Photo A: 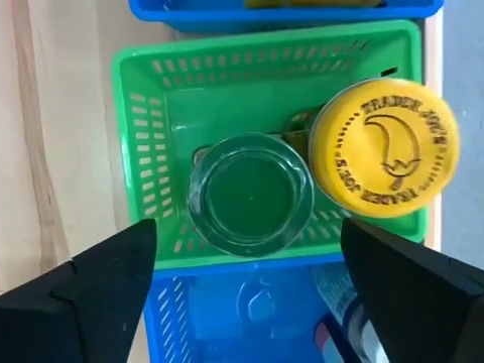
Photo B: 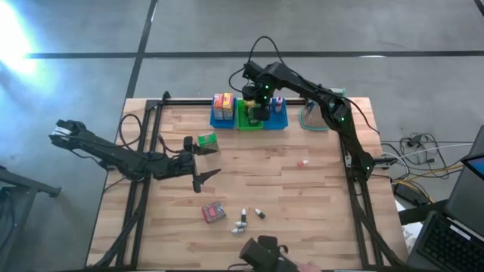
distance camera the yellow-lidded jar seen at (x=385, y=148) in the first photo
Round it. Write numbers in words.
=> eleven centimetres
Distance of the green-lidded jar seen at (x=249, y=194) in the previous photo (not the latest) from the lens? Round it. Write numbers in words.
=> eleven centimetres
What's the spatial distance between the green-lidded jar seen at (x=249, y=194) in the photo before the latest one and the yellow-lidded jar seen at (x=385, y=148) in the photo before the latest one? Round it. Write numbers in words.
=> five centimetres
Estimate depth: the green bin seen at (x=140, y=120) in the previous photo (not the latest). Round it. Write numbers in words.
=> eighteen centimetres
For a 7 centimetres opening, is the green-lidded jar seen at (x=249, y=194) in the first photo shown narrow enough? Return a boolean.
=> true
